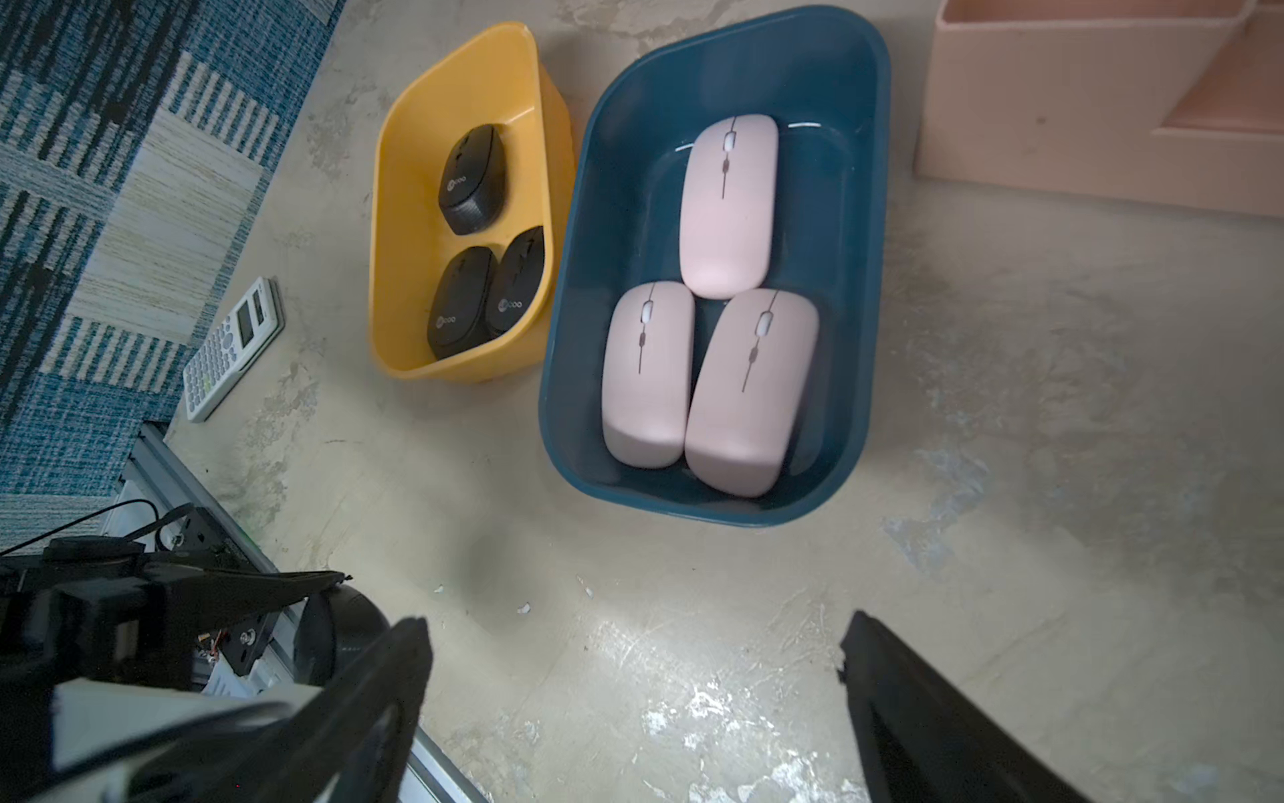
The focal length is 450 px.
### the black mouse at (475,176), width
Measure in centimeters. No need to be exact.
Approximately 6 centimeters.

### How long is the black mouse at (475,176), measured along its longest visible side? Measure in centimeters. No need to be exact.
It's 9 centimeters long.

### how far apart the black mouse at (475,176) and the blue bin at (796,65)
Measure in centimeters. No need to be exact.
I'd say 25 centimeters.

